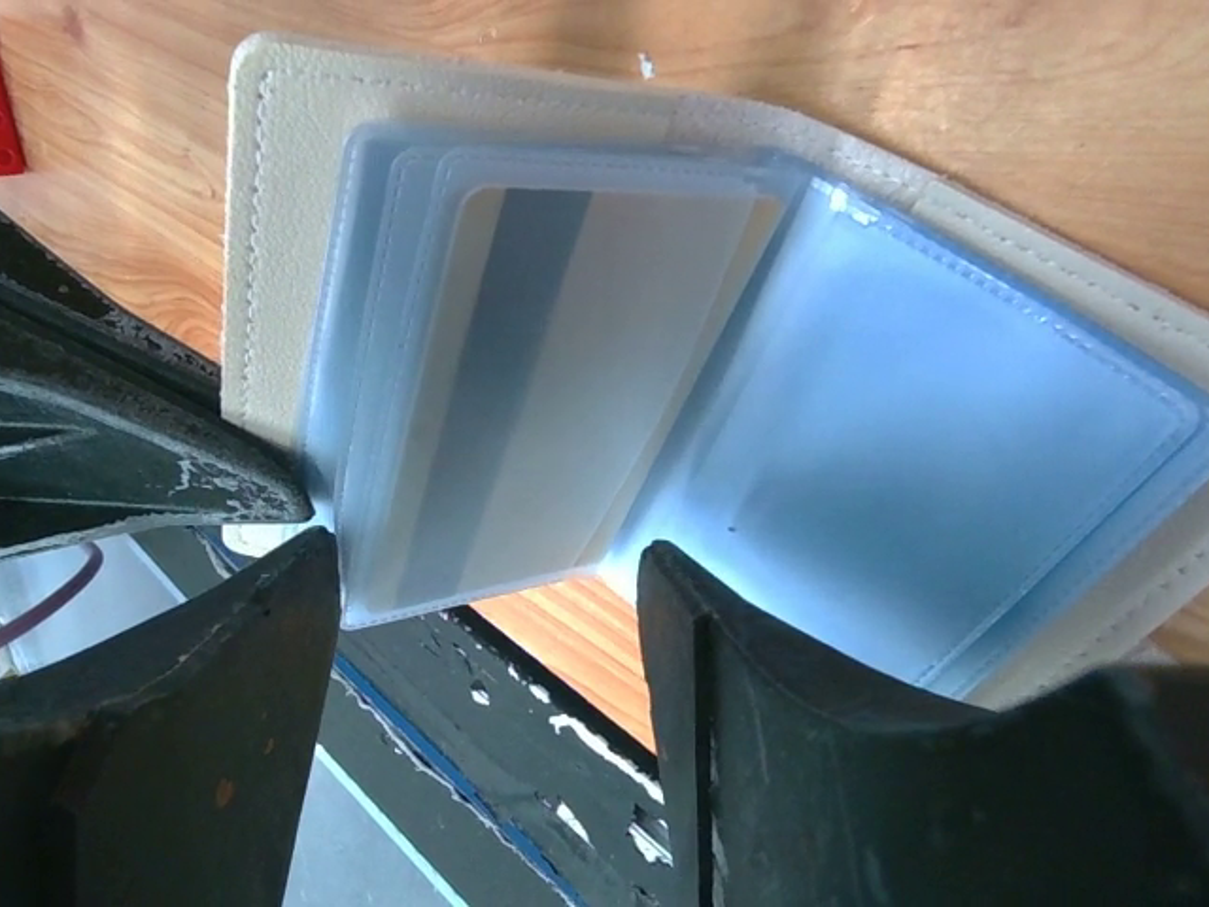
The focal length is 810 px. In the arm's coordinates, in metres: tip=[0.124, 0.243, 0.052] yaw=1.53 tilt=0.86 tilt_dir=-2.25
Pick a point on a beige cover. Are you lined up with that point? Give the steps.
Beige cover: at (312, 85)
Spot straight below the gripper: (486, 546)
Gap right in the image ≈ 0.008 m (measured in the arm's xy plane; from this camera angle, the point appears left of the landing spot)
Gap up in the image ≈ 0.077 m
Image right, in the arm's axes = (cos(yaw), sin(yaw)) = (cos(1.53), sin(1.53)) = (0.041, 0.999)
Image up, in the arm's axes = (-sin(yaw), cos(yaw)) = (-0.999, 0.041)
Move = gap right * image right + gap up * image up = 0.008 * (0.041, 0.999) + 0.077 * (-0.999, 0.041) = (-0.077, 0.011) m
Target = tip + move = (0.124, 0.243) + (-0.077, 0.011) = (0.047, 0.254) m
Distance to move = sqrt((-0.077)^2 + 0.011^2) = 0.078 m
Lined up (within 0.02 m)? 0.078 >= 0.02, so no
